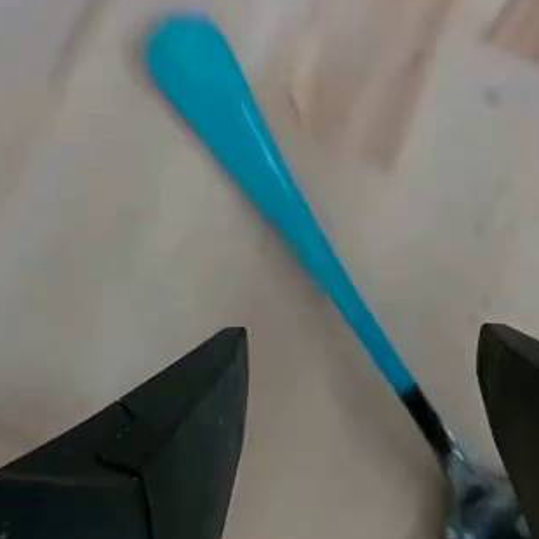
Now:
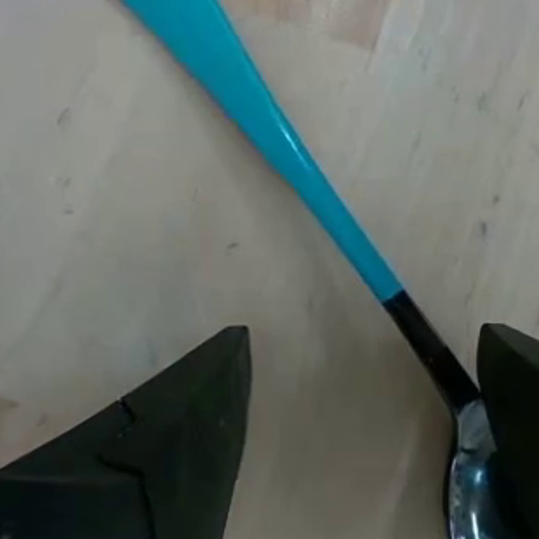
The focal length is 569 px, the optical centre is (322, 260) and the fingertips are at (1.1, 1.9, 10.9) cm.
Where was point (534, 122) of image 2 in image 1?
[522, 236]
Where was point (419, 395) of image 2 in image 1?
[418, 468]
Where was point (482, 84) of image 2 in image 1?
[482, 201]
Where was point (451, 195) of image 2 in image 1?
[450, 295]
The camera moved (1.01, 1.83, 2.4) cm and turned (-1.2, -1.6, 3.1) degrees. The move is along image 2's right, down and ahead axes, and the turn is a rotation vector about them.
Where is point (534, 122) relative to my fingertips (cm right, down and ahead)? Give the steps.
Match in image 1: (522, 236)
Lens distortion: small
Without the rotation = (522, 236) rotated by (1.2, 1.6, -3.1) degrees = (538, 212)
Disparity in y = 212 - 122 = 90 px
Pixels from centre = 212 - 260 = -48 px
Depth = (focal length · move down - pixels from centre · move ahead) / disparity = (569 · 1.83 - (-48) · 2.4) / 90 = (1041.27 - (-115.2)) / 90 = 1156.47 / 90 = 12.8 cm
Right of the camera = (x - centre x) · depth / focal length = (534 - 322) · 12.8 / 569 = 4.8 cm
Down from the camera = (y - centre y) · depth / focal length = (122 - 260) · 12.8 / 569 = -3.1 cm
Offset = (right, down, depth) - fingertips = (4.8, -3.1, 12.8) - (1.1, 1.9, 10.9) = (3.7, -5.0, 1.9) cm
Between the fingers? no
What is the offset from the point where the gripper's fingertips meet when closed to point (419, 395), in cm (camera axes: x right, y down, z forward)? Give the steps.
Match in image 1: (418, 468)
Lens distortion: small
Without the rotation = (418, 468) rotated by (1.2, 1.6, -3.1) degrees = (444, 450)
Disparity in y = 450 - 395 = 55 px
Pixels from centre = 450 - 260 = 190 px
Depth = (focal length · move down - pixels from centre · move ahead) / disparity = (569 · 1.83 - 190 · 2.4) / 55 = (1041.27 - 456) / 55 = 585.27 / 55 = 10.6 cm
Right of the camera = (x - centre x) · depth / focal length = (419 - 322) · 10.6 / 569 = 1.8 cm
Down from the camera = (y - centre y) · depth / focal length = (395 - 260) · 10.6 / 569 = 2.5 cm
Offset = (right, down, depth) - fingertips = (1.8, 2.5, 10.6) - (1.1, 1.9, 10.9) = (0.7, 0.6, -0.3) cm
Between the fingers? yes
